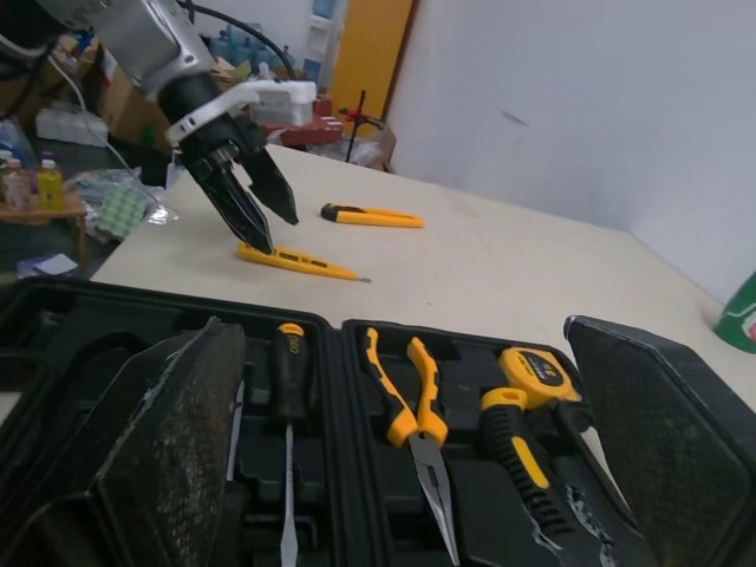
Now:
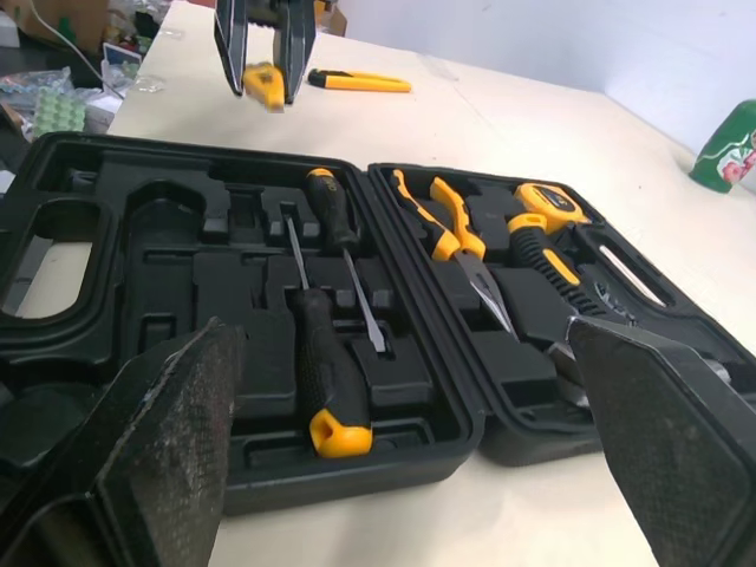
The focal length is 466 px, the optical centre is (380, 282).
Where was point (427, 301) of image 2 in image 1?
[357, 504]
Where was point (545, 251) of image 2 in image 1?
[514, 439]
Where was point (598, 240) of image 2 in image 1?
[582, 425]
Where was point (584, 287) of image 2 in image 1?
[552, 492]
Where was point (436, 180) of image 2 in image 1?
[414, 340]
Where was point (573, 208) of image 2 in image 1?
[561, 381]
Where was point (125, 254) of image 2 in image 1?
[53, 417]
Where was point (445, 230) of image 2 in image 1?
[405, 407]
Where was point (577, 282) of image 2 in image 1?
[545, 485]
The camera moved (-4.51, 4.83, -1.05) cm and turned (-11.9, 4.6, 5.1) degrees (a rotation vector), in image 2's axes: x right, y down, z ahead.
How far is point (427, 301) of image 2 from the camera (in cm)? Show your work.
In image 1: (357, 504)
Lens distortion: small
Without the rotation = (357, 504) rotated by (11.9, -4.6, -5.1) degrees = (337, 398)
Disparity in y = 398 − 301 = 97 px
Pixels from centre = 398 − 282 = 116 px
Depth = (focal length × move down − pixels from centre × move ahead) ÷ disparity = (466 × 4.83 − 116 × (-1.05)) ÷ 97 = (2250.78 − (-121.8)) ÷ 97 = 2372.58 ÷ 97 = 24.5 cm
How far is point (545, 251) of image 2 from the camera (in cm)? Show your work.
In image 1: (514, 439)
Lens distortion: small
Without the rotation = (514, 439) rotated by (11.9, -4.6, -5.1) degrees = (478, 325)
Disparity in y = 325 − 251 = 74 px
Pixels from centre = 325 − 282 = 43 px
Depth = (focal length × move down − pixels from centre × move ahead) ÷ disparity = (466 × 4.83 − 43 × (-1.05)) ÷ 74 = (2250.78 − (-45.15)) ÷ 74 = 2295.93 ÷ 74 = 31.0 cm
